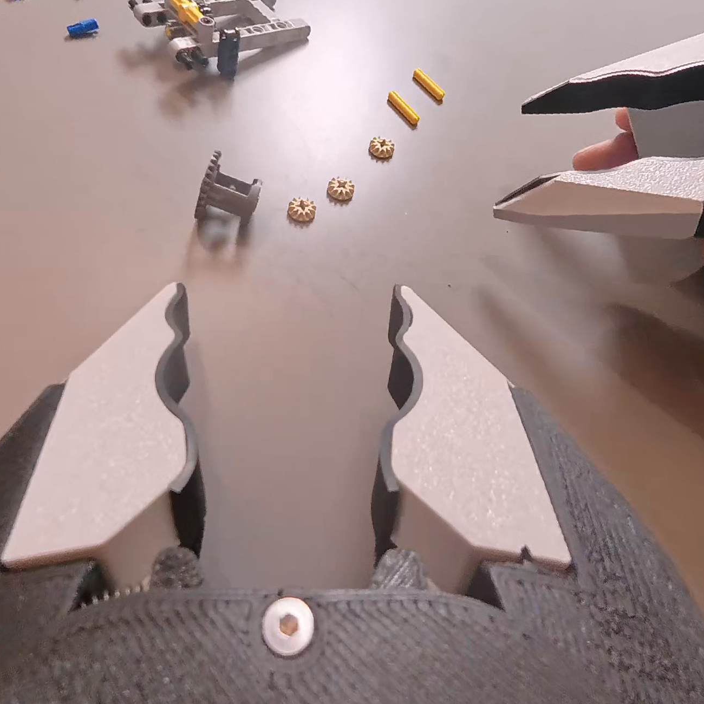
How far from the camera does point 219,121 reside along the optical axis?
0.674ft

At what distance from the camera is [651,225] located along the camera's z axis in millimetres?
162

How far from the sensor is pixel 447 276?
0.199 meters

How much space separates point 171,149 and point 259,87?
2.50 inches

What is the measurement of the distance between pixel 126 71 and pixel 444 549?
0.257 m

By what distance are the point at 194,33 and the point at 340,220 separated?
0.122m

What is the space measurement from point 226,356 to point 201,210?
6.1 centimetres

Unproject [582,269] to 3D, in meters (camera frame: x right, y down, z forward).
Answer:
(0.105, -0.039, 0.218)

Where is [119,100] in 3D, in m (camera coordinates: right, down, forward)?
(-0.116, -0.126, 0.196)

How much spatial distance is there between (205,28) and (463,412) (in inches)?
8.61

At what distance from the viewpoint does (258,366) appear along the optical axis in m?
0.164

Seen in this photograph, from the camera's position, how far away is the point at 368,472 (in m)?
0.159

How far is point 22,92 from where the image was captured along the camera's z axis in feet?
0.608

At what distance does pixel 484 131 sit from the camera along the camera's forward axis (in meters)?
0.242

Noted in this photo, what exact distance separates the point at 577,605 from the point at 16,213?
8.51 inches

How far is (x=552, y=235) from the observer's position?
0.222 m

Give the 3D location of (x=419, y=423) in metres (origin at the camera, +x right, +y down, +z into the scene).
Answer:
(0.012, 0.013, 0.086)

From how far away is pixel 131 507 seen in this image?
6.4 cm
